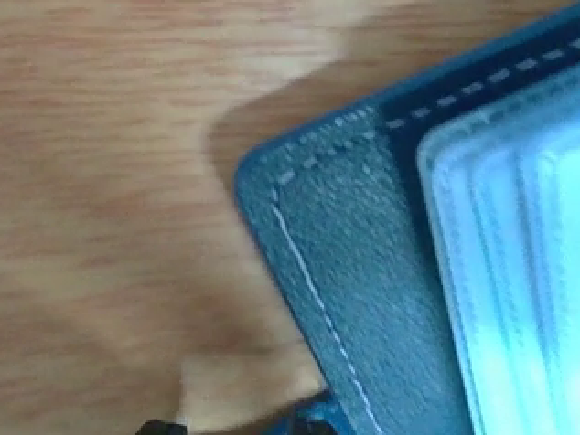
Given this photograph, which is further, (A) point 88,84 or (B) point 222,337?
(B) point 222,337

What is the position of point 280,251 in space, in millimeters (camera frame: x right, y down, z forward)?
(-1, 4, 84)

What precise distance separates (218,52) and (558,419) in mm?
62

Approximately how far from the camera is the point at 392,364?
94 millimetres

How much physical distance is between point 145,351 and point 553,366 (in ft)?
0.163

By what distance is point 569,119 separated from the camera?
7.1 centimetres

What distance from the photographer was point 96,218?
3.15 inches

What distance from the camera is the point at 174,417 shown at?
9.9 cm

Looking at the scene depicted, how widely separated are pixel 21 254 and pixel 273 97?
0.034 m

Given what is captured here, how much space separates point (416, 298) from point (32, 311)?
47 millimetres

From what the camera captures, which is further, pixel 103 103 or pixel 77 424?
pixel 77 424

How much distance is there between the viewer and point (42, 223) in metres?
0.079

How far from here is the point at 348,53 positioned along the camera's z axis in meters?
0.078

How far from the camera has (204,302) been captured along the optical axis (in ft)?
0.295

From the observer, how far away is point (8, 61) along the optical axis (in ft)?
0.225

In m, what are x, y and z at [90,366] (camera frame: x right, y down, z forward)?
(-0.026, 0.019, 0.091)

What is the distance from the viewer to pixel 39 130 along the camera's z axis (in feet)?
0.239

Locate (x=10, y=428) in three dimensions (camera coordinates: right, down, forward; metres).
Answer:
(-0.037, 0.028, 0.092)

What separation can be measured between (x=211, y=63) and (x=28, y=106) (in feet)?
0.064

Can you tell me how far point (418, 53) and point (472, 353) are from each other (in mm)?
36

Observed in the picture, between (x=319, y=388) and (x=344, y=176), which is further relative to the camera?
(x=319, y=388)
